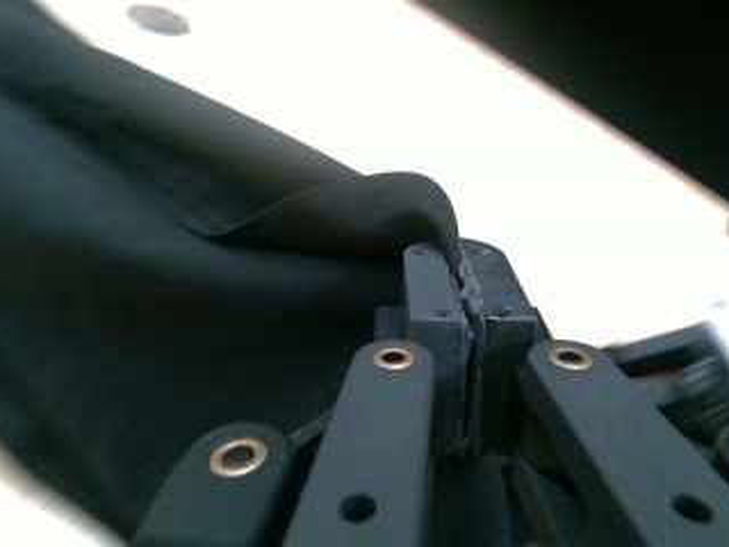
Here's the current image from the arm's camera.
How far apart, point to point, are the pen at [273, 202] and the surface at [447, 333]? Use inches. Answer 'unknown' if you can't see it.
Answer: unknown
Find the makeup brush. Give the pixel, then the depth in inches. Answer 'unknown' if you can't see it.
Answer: unknown
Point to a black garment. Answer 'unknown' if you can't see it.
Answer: [146, 249]
